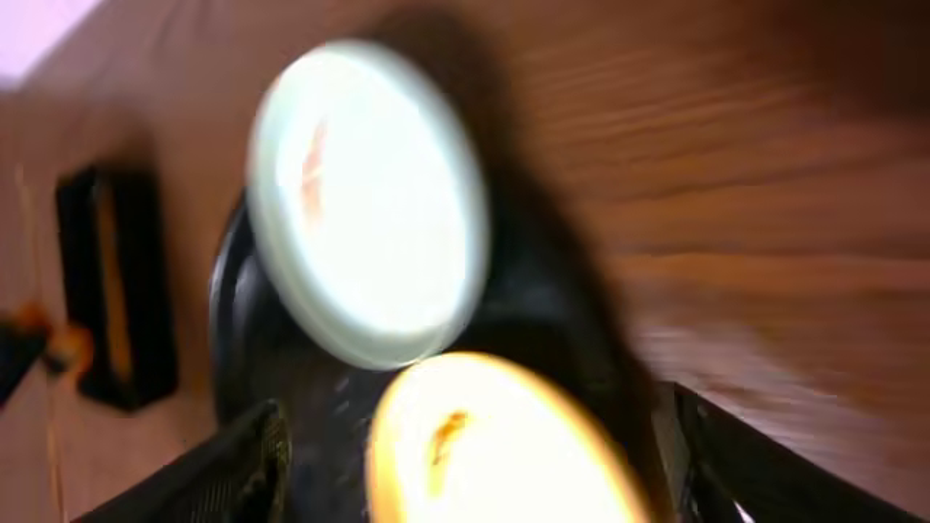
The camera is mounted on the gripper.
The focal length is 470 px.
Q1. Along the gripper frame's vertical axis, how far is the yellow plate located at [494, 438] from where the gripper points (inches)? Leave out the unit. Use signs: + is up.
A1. -4.9

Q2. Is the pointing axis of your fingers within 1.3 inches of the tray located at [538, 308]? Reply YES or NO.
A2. NO

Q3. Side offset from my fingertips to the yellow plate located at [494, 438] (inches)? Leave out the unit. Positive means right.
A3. +0.7

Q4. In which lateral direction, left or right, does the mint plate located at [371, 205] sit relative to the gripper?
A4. left

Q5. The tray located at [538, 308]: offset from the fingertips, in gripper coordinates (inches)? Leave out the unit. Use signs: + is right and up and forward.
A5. [+1.5, -2.1, +5.4]

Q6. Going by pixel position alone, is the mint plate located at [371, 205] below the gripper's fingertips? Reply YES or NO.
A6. NO

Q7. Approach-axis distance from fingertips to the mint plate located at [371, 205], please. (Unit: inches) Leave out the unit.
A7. 7.8

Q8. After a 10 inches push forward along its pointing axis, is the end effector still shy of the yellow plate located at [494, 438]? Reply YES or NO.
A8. NO

